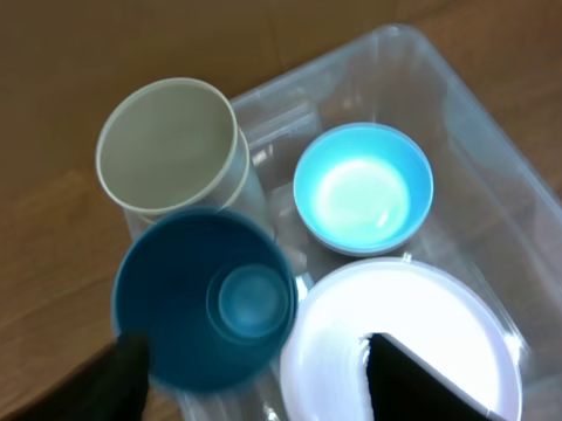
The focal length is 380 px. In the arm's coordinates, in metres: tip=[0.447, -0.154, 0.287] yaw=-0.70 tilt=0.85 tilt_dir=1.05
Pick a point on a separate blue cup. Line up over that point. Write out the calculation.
Separate blue cup: at (362, 176)
Going straight down, the gripper lands at: (319, 356)
Gap right in the picture ≈ 0.052 m
Gap up in the picture ≈ 0.169 m
Picture right, in the arm's axes = (cos(yaw), sin(yaw)) = (cos(-0.70), sin(-0.70)) = (0.765, -0.644)
Picture up, in the arm's axes = (-sin(yaw), cos(yaw)) = (0.644, 0.765)
Move = gap right × picture right + gap up × picture up = 0.052 × (0.765, -0.644) + 0.169 × (0.644, 0.765) = (0.149, 0.096) m
Goal = tip + move = (0.447, -0.154) + (0.149, 0.096) = (0.596, -0.058) m
Distance to move = √(0.149² + 0.096²) = 0.177 m
Lined up before moving (within 0.02 m)? 0.177 ≥ 0.02, so no
